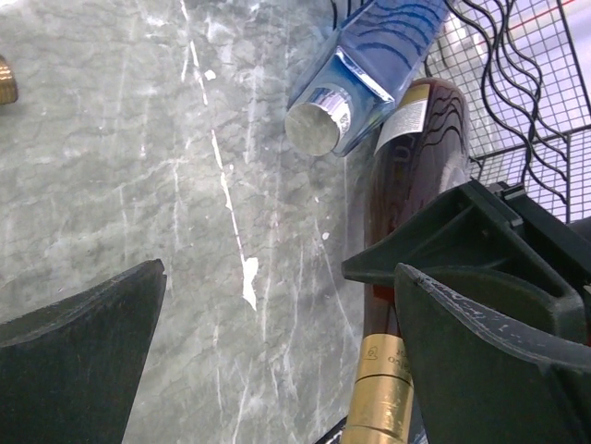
Camera-to-point x=446, y=156 range?
approximately 11.3 inches

Which object has the greater depth, point x=519, y=391 or point x=238, y=176?
point x=238, y=176

how far apart point x=446, y=156 and point x=250, y=141
approximately 5.5 inches

What is the distance between the camera and point x=250, y=141?
approximately 10.7 inches

